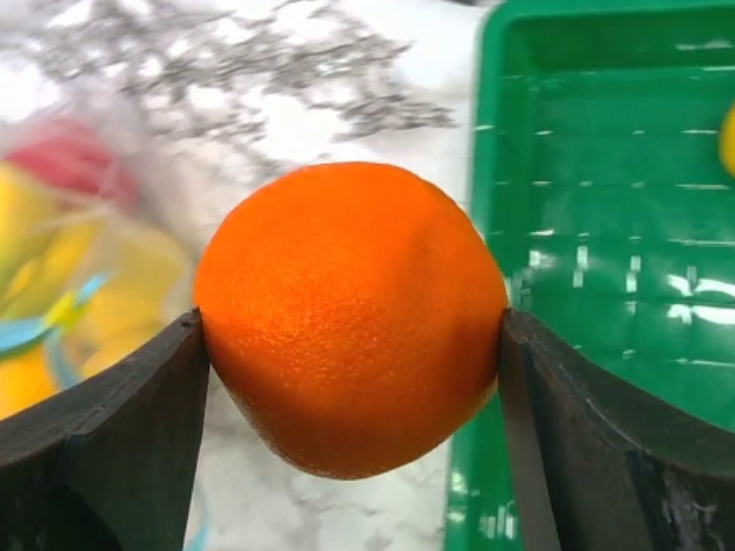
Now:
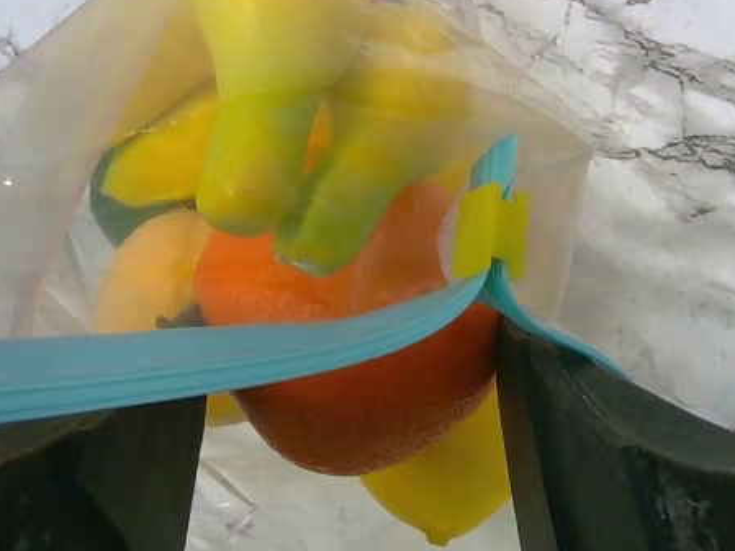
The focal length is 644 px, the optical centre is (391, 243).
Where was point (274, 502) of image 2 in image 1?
hidden
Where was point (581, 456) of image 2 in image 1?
on the gripper
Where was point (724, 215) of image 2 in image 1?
hidden
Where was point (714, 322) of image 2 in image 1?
hidden
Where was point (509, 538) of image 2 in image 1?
[239, 478]
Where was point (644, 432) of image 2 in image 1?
on the gripper
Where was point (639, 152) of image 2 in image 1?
hidden
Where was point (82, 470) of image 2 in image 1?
on the gripper
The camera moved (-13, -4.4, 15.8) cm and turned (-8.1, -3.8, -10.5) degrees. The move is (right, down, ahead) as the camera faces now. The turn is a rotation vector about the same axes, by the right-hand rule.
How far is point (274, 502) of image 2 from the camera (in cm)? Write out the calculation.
Match in image 1: hidden, so can't triangulate
Depth ≈ 28.6 cm
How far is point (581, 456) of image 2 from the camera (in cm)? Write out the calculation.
Match in image 1: it moves with the camera, so can't triangulate
Depth ≈ 8.0 cm
